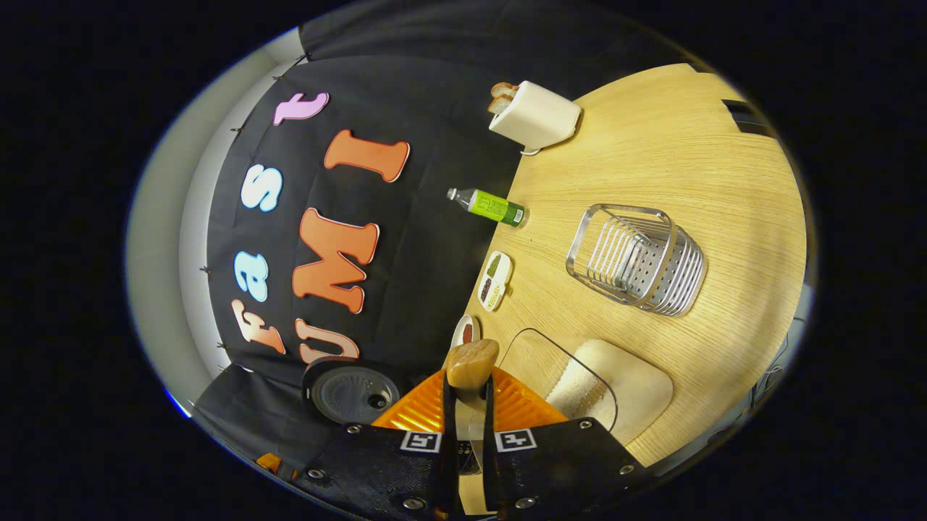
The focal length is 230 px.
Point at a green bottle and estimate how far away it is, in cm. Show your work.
Position in the image: (489, 205)
Endpoints: (448, 191), (524, 219)
Span in pixels = √((524 - 448)² + (219 - 191)²) = 81 px
Actual span ≈ 19.9 cm
Distance = focal length · actual span / span in pixels = 230 · 19.9 / 81 = 56.5 cm
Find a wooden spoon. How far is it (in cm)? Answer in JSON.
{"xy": [471, 365], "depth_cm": 10.5}
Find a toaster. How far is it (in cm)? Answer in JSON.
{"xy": [534, 114], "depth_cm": 34.4}
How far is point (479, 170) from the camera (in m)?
0.735
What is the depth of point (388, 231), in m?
0.749
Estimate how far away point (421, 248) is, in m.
0.786
